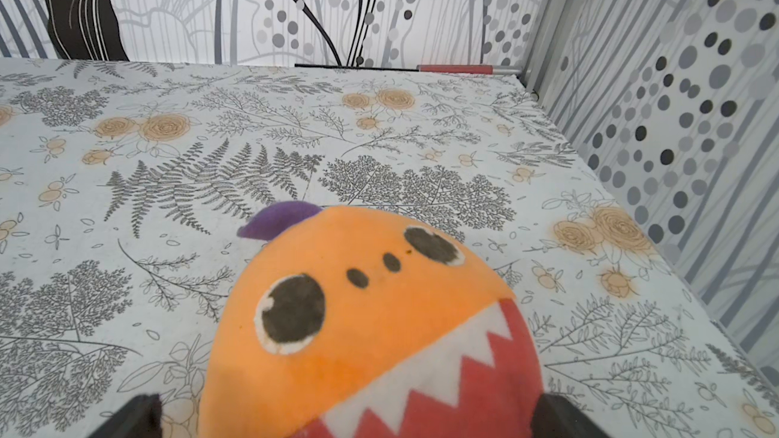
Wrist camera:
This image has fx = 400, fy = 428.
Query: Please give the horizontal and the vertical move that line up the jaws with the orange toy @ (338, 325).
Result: Move 0.003 metres to the left and 0.005 metres up to align with the orange toy @ (338, 325).
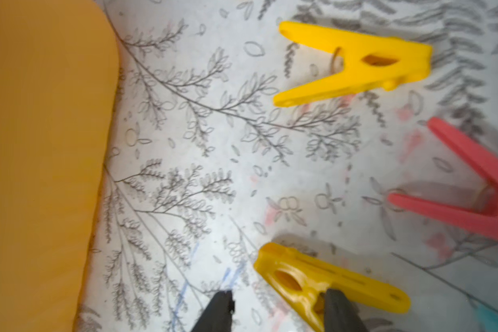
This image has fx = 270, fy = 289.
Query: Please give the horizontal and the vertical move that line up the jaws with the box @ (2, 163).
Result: Move 0.101 metres to the left and 0.041 metres up to align with the box @ (2, 163).
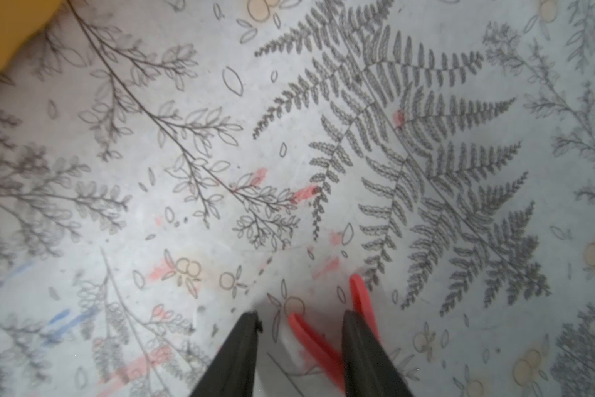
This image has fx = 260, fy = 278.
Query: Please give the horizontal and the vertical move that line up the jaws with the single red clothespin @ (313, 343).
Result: Move 0.005 metres to the right and 0.009 metres down to align with the single red clothespin @ (313, 343).
